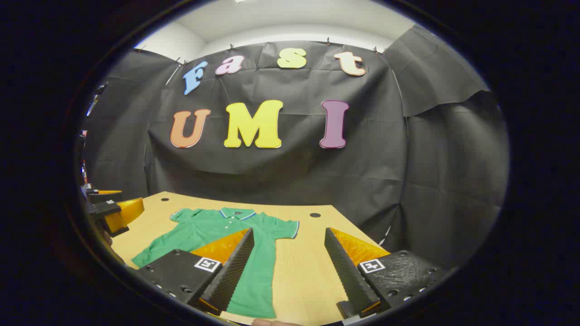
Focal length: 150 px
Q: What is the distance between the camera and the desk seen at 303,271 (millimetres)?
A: 292
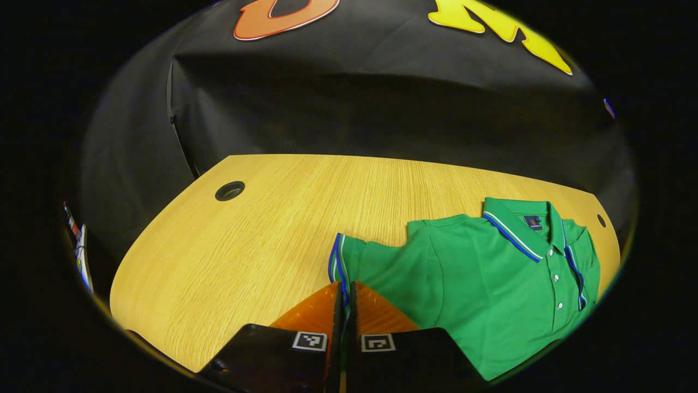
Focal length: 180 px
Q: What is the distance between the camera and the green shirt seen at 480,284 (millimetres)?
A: 103
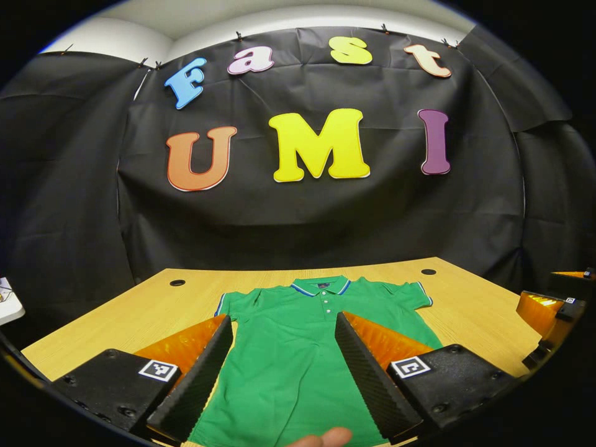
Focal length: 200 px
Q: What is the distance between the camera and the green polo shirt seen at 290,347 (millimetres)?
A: 286
